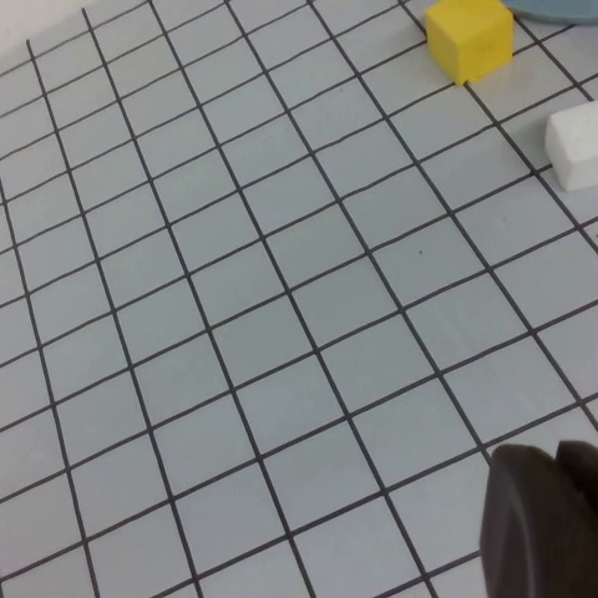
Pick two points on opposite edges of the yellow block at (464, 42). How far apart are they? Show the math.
Real size ~ 4.6 cm
Edge pixels: (429, 42), (511, 42)
Size in pixels = 511 - 429 = 82 px
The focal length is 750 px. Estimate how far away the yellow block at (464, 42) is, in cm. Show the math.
Depth = focal length * real size / size in pixels = 750 * 4.6 / 82 = 42.1 cm
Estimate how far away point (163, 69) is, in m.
0.533
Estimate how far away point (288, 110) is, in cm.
48.1
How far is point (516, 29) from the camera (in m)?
0.460
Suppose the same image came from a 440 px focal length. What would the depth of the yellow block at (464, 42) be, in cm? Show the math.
Depth = focal length * real size / size in pixels = 440 * 4.6 / 82 = 24.7 cm
